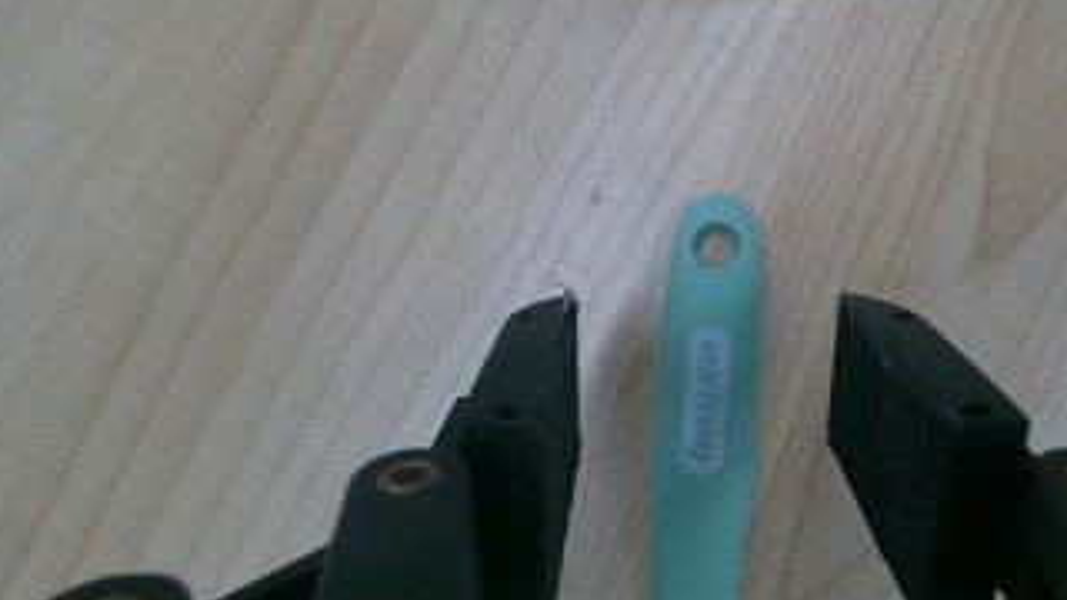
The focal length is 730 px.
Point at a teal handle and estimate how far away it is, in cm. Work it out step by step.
Location: (705, 408)
Edges: (655, 453), (755, 456)
Apparent size = sqrt((755 - 655)^2 + (456 - 453)^2) = 100 px
Real size: about 1.7 cm
Distance from the camera = focal length * real size / apparent size = 730 * 1.7 / 100 = 12.4 cm
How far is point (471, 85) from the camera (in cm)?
13.4
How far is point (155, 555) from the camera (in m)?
0.14
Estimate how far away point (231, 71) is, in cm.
13.9
